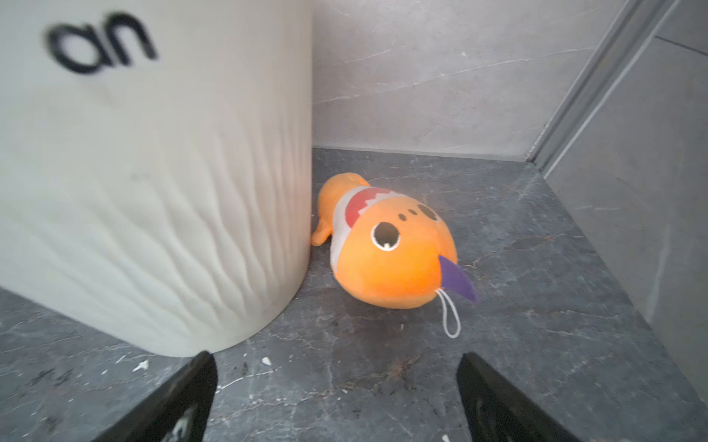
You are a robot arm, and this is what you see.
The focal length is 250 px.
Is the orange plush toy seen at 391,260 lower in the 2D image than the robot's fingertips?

no

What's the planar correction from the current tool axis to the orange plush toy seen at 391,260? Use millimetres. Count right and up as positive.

44, -27

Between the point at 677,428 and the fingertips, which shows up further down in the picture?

the point at 677,428

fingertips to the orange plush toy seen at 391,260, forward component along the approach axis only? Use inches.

3.9

